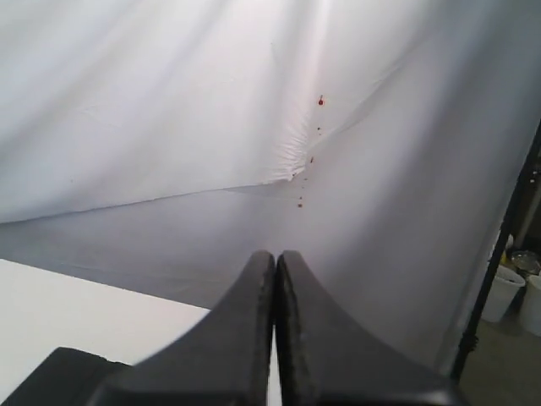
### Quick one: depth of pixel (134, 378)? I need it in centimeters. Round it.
6 centimeters

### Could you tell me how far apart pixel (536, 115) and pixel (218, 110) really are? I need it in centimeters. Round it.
69 centimeters

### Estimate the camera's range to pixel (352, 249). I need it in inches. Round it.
40 inches

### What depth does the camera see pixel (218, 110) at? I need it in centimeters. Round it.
93 centimeters

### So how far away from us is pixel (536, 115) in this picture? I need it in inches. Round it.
36 inches

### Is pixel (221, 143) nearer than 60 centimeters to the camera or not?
no

